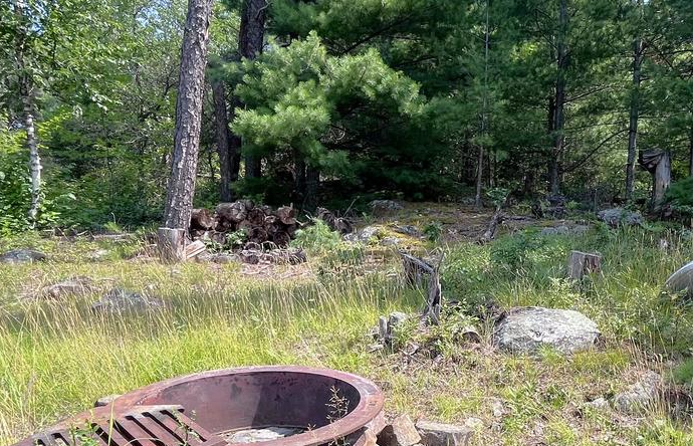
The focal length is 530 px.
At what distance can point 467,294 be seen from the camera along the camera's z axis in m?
4.58

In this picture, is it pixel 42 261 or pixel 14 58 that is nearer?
pixel 42 261

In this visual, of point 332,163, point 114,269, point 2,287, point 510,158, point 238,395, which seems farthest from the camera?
point 510,158

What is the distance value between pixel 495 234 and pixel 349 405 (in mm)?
5800

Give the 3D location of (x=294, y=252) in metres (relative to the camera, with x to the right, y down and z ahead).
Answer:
(-0.53, 0.41, 7.15)

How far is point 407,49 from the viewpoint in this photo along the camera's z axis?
404 inches

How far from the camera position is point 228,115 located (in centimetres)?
1226

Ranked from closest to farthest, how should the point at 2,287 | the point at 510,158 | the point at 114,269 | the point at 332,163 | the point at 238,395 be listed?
1. the point at 238,395
2. the point at 2,287
3. the point at 114,269
4. the point at 332,163
5. the point at 510,158

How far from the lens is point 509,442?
2.41m

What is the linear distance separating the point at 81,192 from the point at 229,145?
113 inches

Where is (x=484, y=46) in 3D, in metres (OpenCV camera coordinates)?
(2.63, -3.23, 9.64)

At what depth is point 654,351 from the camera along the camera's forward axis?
3.11 meters

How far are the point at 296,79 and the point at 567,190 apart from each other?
21.1 feet

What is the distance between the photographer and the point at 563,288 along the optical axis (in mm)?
4254

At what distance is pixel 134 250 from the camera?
8203mm

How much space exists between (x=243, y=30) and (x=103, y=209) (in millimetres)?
4198

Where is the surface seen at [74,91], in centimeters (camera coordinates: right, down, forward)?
(-402, -203, 1019)

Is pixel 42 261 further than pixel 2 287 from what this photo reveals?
Yes

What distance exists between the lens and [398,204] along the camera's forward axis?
10587mm

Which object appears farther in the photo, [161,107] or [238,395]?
[161,107]

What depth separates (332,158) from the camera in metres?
9.45

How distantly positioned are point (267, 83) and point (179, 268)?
3.38 metres

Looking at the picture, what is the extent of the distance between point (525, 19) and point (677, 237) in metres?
5.55
